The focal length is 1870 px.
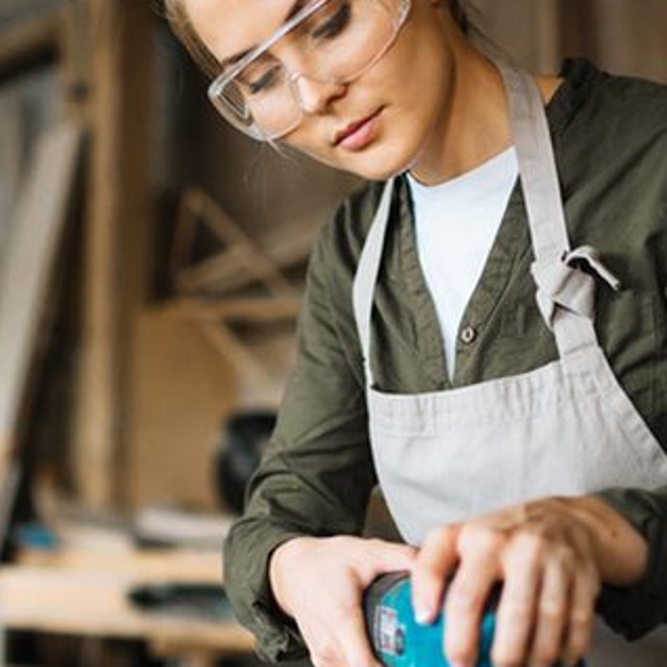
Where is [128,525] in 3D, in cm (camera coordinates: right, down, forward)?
(-70, 66, 638)

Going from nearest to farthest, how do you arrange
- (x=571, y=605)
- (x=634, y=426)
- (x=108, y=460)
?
(x=571, y=605)
(x=634, y=426)
(x=108, y=460)

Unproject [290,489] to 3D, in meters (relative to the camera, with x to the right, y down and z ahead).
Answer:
(-0.04, 0.15, 1.84)

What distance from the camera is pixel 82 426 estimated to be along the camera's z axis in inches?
284

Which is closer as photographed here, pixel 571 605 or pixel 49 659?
pixel 571 605

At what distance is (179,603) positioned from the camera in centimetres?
571

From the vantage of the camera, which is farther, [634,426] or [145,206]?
[145,206]

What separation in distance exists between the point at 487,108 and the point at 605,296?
243 millimetres

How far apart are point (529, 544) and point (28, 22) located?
6.73 m

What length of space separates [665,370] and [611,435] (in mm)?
74

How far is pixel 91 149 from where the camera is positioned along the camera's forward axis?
7125 millimetres

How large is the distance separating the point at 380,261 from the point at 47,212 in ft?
18.0

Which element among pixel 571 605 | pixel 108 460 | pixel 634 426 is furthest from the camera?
pixel 108 460

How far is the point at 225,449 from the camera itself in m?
5.64

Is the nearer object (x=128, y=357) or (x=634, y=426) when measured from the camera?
(x=634, y=426)

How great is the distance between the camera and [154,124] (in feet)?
24.1

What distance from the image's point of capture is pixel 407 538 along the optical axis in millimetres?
1876

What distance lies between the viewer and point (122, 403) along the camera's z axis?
22.6 ft

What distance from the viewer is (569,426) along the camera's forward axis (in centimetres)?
164

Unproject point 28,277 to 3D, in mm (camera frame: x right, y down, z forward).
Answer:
(-1171, -212, 7216)

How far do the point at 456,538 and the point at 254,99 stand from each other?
0.64 m

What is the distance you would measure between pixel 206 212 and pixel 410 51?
5137 millimetres

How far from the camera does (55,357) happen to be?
24.6 ft
